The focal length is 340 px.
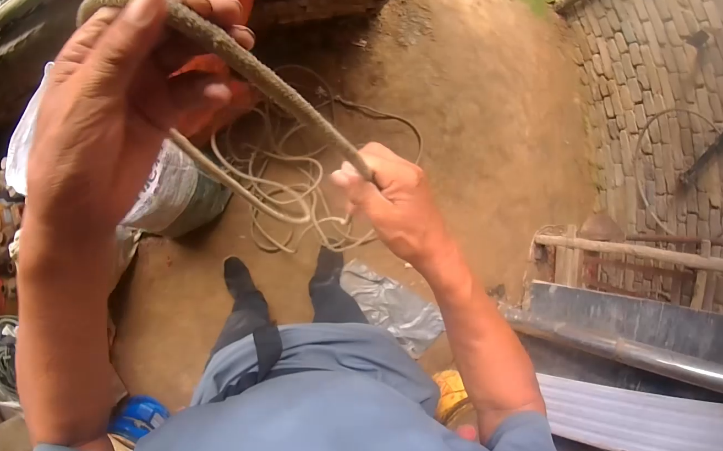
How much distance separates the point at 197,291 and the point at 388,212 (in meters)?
1.157

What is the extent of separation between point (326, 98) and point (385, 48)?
0.382 metres

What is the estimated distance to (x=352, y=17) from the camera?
1.220 m

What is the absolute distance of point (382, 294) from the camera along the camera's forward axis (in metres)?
1.461

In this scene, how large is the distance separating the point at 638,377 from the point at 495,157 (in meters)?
1.225

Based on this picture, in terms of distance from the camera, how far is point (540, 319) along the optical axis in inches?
53.97

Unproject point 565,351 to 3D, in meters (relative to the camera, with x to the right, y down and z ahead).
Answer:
(0.981, 0.561, 1.306)

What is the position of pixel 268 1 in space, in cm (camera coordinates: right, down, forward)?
(-30.5, -80.3, 96.6)

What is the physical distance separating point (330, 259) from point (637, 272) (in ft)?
5.462

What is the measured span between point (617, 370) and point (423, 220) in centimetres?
151.3

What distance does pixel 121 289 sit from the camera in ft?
3.628

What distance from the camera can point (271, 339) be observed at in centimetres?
36.4

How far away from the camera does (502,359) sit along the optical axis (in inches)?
12.55

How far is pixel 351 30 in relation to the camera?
4.072ft

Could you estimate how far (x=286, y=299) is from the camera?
131.7 cm

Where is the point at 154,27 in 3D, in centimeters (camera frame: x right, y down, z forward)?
(-8.6, -8.9, 10.7)

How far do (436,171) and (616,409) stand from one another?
1355 millimetres

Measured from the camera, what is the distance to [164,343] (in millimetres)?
1177
